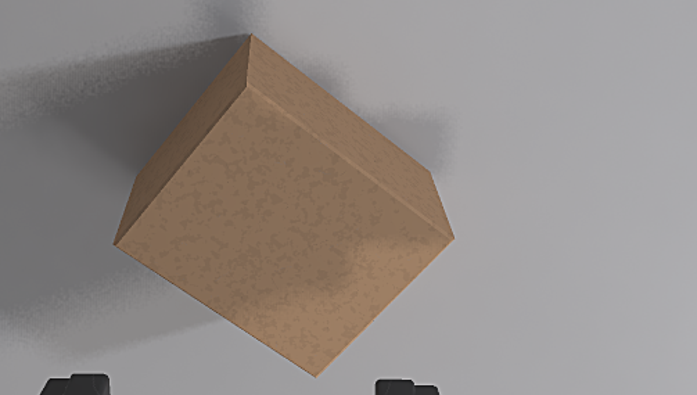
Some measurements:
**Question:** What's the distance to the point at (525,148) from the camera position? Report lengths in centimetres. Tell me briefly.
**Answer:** The camera is 30 cm from the point at (525,148).

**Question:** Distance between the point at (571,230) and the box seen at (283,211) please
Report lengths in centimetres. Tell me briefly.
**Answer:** ~11 cm

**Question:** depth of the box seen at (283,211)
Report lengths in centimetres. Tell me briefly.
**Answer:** Around 25 cm.

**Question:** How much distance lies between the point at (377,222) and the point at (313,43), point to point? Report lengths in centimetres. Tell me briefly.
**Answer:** Roughly 6 cm.

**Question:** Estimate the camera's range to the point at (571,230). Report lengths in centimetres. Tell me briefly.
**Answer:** Maybe 31 cm.

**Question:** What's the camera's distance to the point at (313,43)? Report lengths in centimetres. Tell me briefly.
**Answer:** The camera is 28 cm from the point at (313,43).

